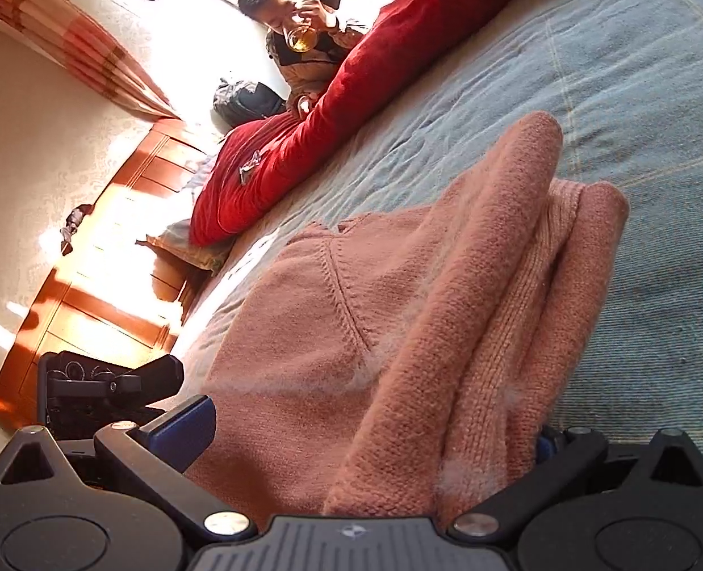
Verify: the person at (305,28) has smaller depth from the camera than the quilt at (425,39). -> No
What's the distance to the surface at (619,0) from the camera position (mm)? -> The camera is separated from the surface at (619,0) by 302 mm.
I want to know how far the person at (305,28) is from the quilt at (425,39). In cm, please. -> A string stretched from the person at (305,28) to the quilt at (425,39) would measure 45.2 cm.
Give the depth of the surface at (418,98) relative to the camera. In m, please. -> Seen from the camera, the surface at (418,98) lies at a depth of 0.621 m.
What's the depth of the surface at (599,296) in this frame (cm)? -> The surface at (599,296) sits 10.4 cm from the camera.
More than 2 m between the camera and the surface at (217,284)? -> No
